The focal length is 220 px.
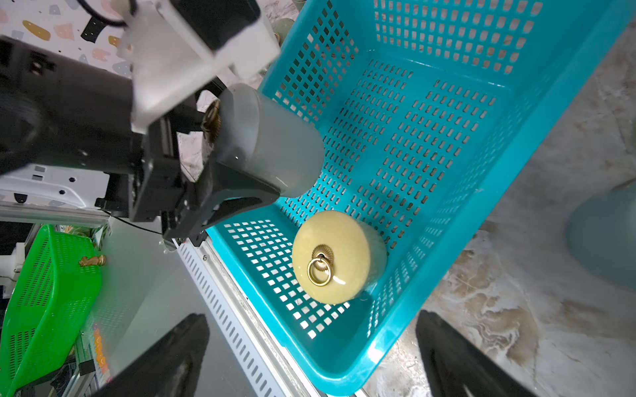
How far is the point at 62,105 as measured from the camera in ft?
0.36

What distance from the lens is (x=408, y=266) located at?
7.79 inches

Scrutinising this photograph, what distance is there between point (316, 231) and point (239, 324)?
0.24m

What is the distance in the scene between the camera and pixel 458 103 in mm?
259

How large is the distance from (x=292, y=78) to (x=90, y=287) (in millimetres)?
724

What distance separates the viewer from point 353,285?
195 mm

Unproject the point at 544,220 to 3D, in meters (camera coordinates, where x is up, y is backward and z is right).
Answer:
(-0.020, -0.208, 0.216)

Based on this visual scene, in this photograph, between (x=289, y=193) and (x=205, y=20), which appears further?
(x=289, y=193)

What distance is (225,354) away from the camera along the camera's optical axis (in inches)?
14.03

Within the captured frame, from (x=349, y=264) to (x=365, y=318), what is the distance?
73 millimetres

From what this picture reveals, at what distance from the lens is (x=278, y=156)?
17.3 cm

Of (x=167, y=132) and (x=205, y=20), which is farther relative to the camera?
(x=167, y=132)

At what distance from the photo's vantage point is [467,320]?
222 mm

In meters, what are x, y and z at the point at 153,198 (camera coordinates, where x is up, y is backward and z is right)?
(-0.001, -0.145, -0.104)

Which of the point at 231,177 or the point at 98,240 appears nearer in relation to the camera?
the point at 231,177

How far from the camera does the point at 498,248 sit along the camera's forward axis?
220mm

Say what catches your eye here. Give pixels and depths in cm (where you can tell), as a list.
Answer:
- pale yellow tea canister [337,257]: 19.6 cm
- grey-green tea canister [275,144]: 16.8 cm
- turquoise basket [492,192]: 14.1 cm
- green basket [45,302]

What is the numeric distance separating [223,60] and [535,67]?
0.902 ft
